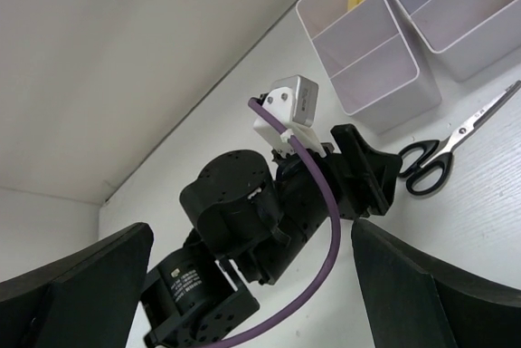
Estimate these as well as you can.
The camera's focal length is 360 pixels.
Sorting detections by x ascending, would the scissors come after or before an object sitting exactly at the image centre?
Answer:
After
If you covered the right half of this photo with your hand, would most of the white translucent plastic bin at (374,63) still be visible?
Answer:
No
